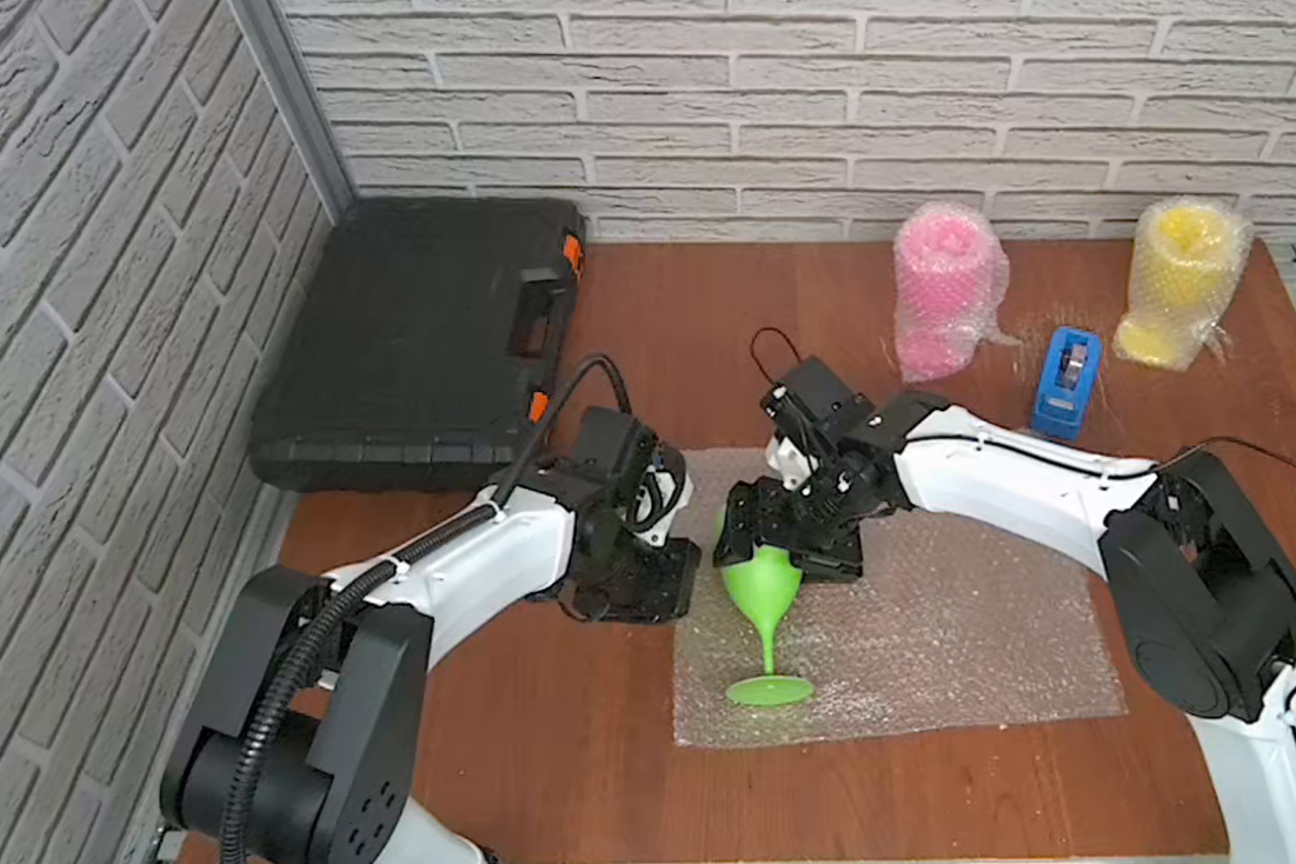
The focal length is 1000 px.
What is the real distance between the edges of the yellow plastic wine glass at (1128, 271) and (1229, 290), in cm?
9.7
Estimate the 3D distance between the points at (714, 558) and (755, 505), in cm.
8.6
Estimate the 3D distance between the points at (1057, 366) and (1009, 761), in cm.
40.7
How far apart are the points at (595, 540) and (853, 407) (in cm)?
22.3
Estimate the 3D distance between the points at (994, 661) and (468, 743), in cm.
46.4
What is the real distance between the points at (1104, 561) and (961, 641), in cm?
40.5
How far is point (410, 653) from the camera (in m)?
0.459
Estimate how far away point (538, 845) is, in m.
0.812
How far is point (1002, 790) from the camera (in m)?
0.840
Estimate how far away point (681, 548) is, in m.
0.825
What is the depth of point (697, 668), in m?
0.873
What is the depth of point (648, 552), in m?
0.803
